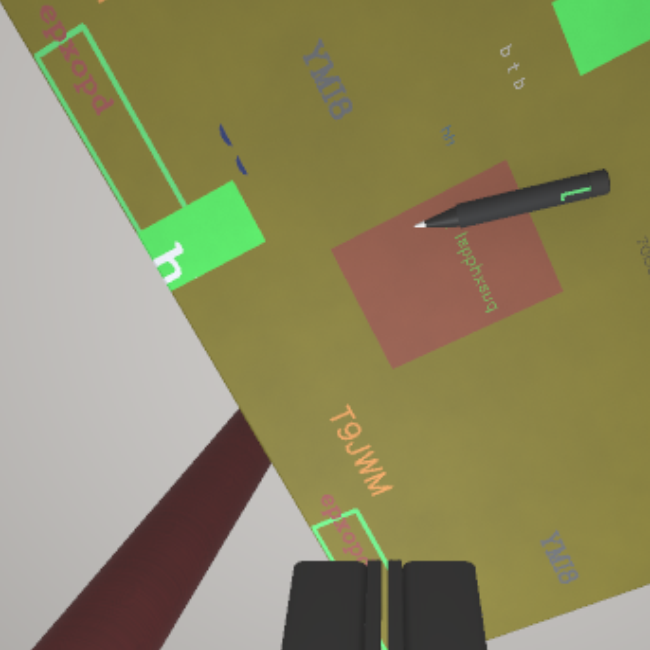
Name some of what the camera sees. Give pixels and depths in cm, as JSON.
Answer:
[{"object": "marker", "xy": [522, 201], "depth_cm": 33.9}]

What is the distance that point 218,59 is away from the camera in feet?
1.192

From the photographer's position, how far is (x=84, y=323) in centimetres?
120.4

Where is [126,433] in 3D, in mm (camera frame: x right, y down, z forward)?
(-354, 195, 1242)

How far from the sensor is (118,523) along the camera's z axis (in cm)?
129.2

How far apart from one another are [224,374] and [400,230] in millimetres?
133

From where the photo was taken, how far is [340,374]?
39.1 centimetres

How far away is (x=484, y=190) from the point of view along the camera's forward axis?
13.90 inches

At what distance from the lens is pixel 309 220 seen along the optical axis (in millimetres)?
374

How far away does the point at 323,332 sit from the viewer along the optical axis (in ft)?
1.270

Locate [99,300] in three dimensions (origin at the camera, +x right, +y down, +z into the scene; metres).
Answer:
(-0.376, -0.039, 1.189)

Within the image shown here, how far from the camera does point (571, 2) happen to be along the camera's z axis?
1.070 ft
